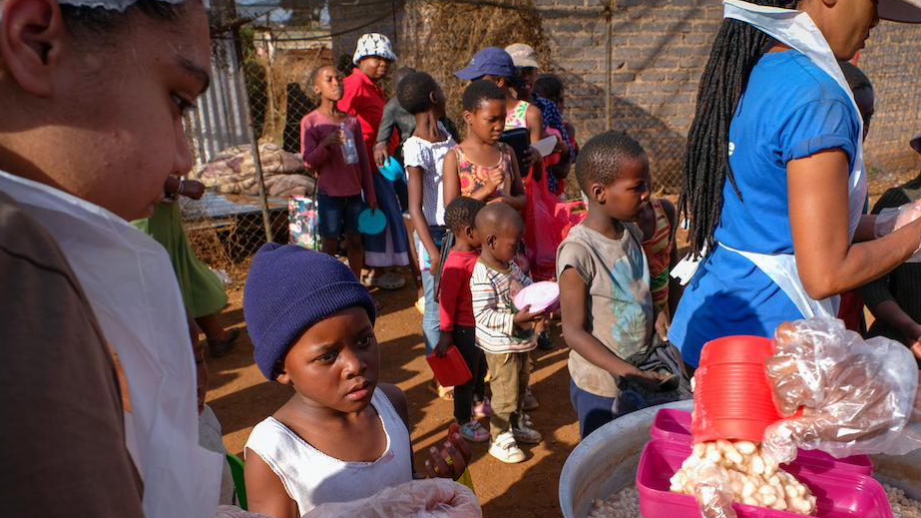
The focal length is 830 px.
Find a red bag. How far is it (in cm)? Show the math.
Pixel: (540, 229)
Endpoints: (530, 174), (544, 279)
Size in the image = √((544 − 530)² + (279 − 174)²) = 106 px
Physical size ≈ 31.9 cm
Depth = focal length × physical size / size in the image = 830 × 31.9 / 106 = 249.8 cm
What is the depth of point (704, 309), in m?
1.068
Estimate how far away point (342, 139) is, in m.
2.682
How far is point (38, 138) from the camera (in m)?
0.457
